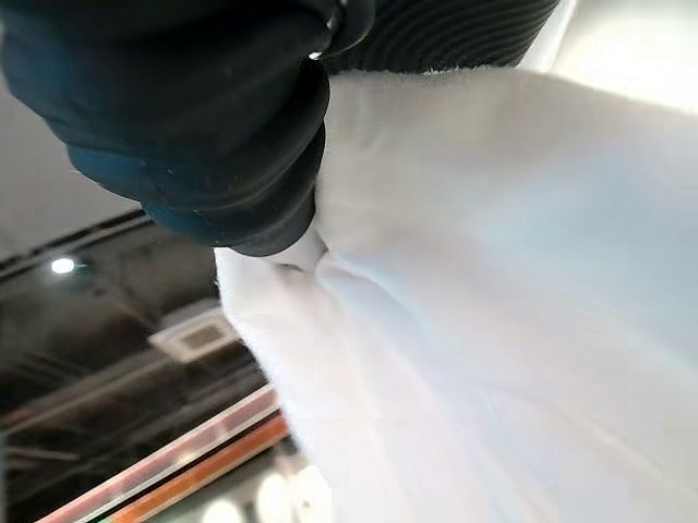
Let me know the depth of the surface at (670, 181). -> ~75 mm
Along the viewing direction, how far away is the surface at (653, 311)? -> ~69 mm
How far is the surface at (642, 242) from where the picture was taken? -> ~72 mm
